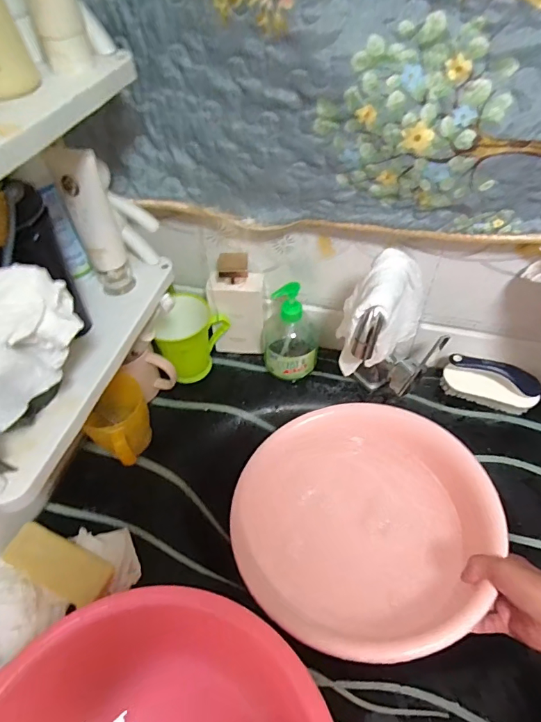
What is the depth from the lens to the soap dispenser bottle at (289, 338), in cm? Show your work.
Edges: (290, 282), (290, 381)
Physical size across the view ≈ 15.0 cm
Apparent size = 381 - 282 = 99 px
Focal length ≈ 440 px
Depth = focal length · physical size / apparent size = 440 · 15.0 / 99 = 66.7 cm
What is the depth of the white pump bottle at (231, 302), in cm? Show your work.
Edges: (235, 252), (235, 354)
Physical size across the view ≈ 15.9 cm
Apparent size = 354 - 252 = 102 px
Depth = focal length · physical size / apparent size = 440 · 15.9 / 102 = 68.6 cm
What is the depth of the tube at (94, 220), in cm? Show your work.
Edges: (64, 145), (129, 291)
Physical size across the view ≈ 16.6 cm
Apparent size = √((129 - 64)² + (291 - 145)²) = 160 px
Depth = focal length · physical size / apparent size = 440 · 16.6 / 160 = 45.7 cm
